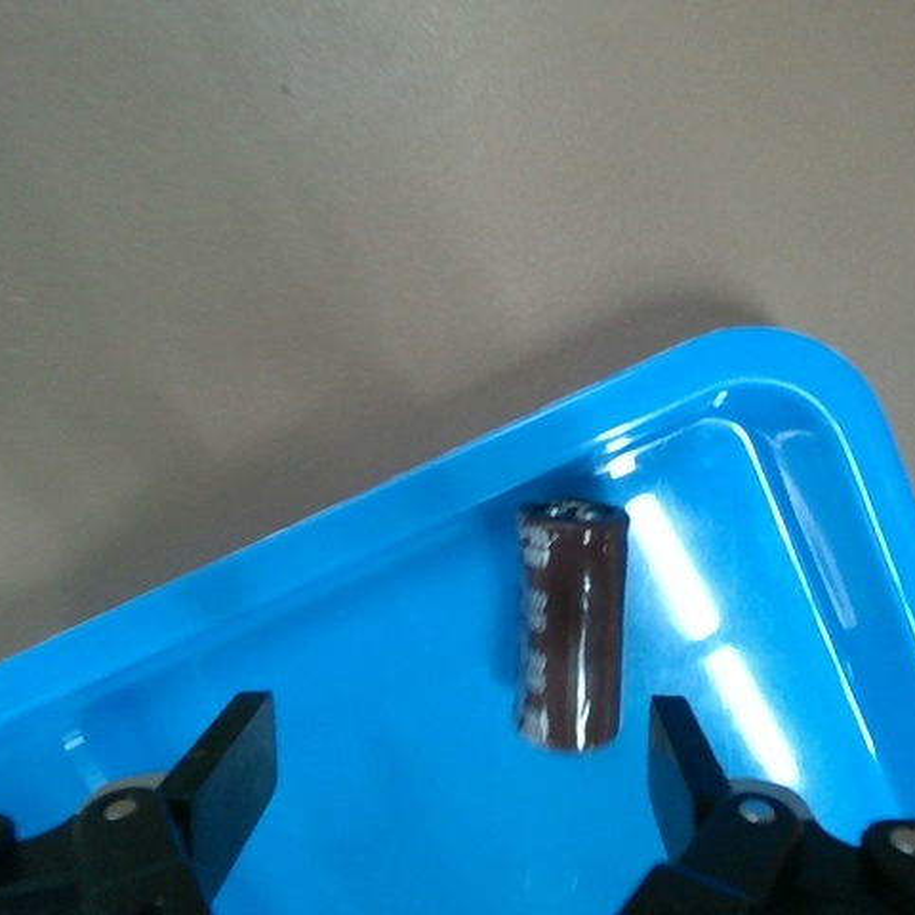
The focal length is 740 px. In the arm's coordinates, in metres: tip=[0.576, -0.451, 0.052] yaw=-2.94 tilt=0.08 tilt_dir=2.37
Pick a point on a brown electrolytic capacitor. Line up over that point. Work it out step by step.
Brown electrolytic capacitor: at (569, 620)
Spot straight below the gripper: (463, 654)
Offset right in the picture ≈ 0.028 m
Offset up in the picture ≈ 0.020 m
Picture right, in the arm's axes = (cos(yaw), sin(yaw)) = (cos(-2.94), sin(-2.94)) = (-0.980, -0.200)
Picture up, in the arm's axes = (-sin(yaw), cos(yaw)) = (0.200, -0.980)
Move = offset right · picture right + offset up · picture up = 0.028 · (-0.980, -0.200) + 0.020 · (0.200, -0.980) = (-0.023, -0.025) m
Goal = tip + move = (0.576, -0.451) + (-0.023, -0.025) = (0.553, -0.476) m
Distance to move = √((-0.023)² + (-0.025)²) = 0.034 m
Lined up before the move (within 0.02 m)? 0.034 ≥ 0.02, so no
